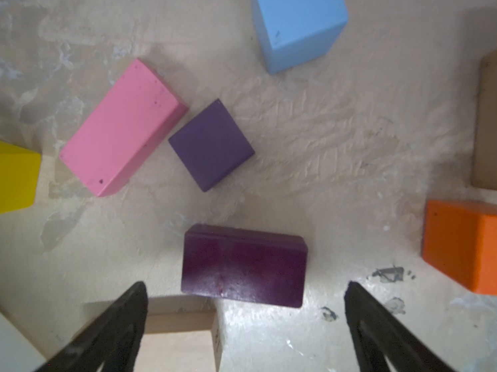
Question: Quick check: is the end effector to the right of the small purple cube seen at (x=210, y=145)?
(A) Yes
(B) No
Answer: A

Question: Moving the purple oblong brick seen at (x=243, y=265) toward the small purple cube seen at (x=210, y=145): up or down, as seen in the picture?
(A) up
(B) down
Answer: A

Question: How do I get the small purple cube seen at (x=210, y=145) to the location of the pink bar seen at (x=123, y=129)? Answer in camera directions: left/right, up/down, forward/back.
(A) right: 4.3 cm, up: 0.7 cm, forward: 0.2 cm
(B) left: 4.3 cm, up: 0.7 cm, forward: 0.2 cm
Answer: B

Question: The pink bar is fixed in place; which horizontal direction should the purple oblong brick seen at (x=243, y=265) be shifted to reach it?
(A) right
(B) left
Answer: B

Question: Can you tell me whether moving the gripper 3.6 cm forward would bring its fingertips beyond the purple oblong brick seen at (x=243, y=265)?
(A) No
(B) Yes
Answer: B

